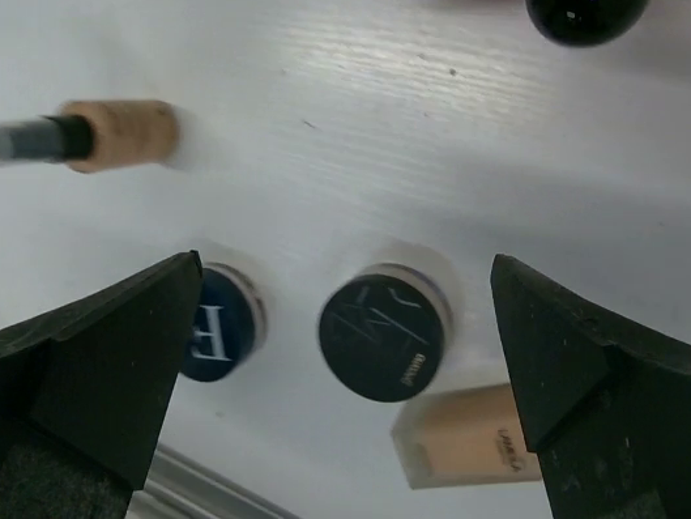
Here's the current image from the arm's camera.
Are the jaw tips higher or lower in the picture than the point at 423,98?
In the picture, the jaw tips appear lower than the point at 423,98.
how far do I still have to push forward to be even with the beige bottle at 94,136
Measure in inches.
Estimated 3.9 in.
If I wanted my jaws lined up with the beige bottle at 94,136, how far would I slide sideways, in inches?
For the beige bottle at 94,136: 4.9 in to the left.
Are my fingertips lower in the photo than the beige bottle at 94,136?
Yes.
